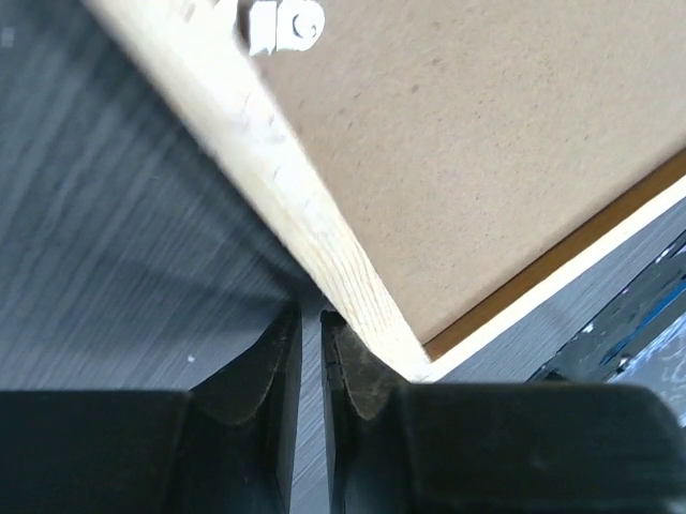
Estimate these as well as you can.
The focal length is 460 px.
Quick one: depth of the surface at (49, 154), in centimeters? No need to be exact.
9
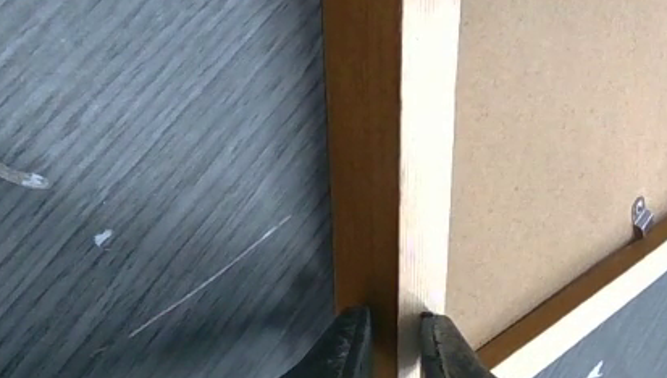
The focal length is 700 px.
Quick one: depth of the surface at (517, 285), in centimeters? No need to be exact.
19
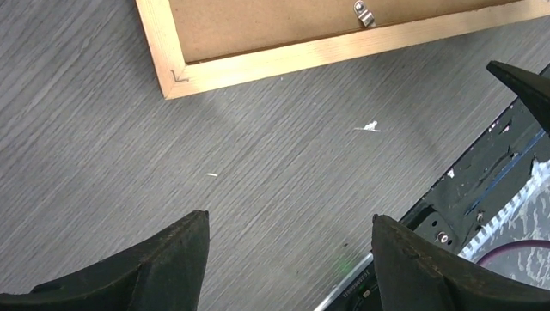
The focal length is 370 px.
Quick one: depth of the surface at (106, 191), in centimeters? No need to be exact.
22
